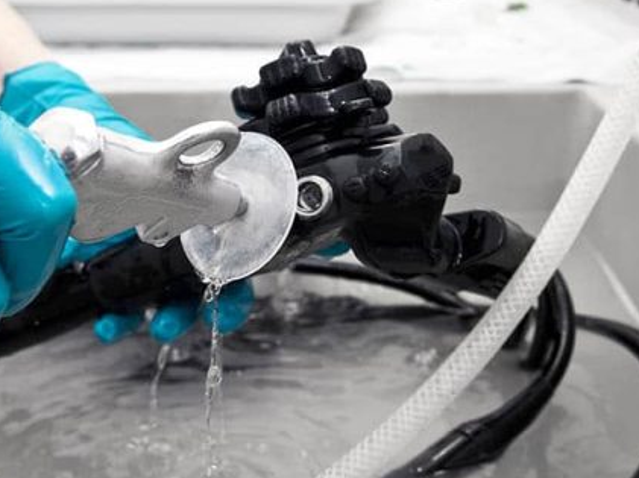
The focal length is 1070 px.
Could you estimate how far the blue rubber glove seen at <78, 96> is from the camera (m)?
Somewhere near 0.603 meters.
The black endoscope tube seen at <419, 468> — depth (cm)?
Its depth is about 49.7 centimeters.
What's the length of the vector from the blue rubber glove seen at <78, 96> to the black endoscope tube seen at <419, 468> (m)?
About 0.272 meters.
